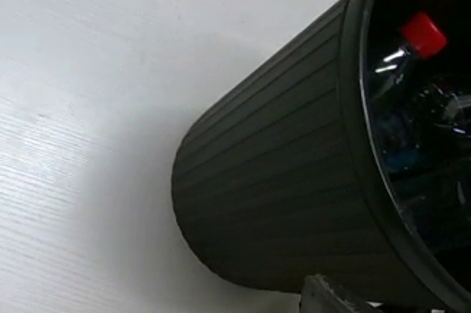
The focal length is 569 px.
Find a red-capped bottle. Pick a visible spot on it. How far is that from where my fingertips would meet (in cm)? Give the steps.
Where the fingertips would meet: pixel (140, 287), depth ≈ 14.9 cm
Red-capped bottle: pixel (420, 35), depth ≈ 39.2 cm
Forward = object depth - fingertip depth = 39.2 - 14.9 = 24.3 cm
Right of the fingertips ≈ 18.7 cm
Down from the fingertips ≈ -14.8 cm
Straight-line distance = √(forward² + right² + down²) = √(24.3² + 18.7² + (-14.8)²) = 34.0 cm
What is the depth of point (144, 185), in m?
0.504
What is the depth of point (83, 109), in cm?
49.0
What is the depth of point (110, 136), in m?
0.497
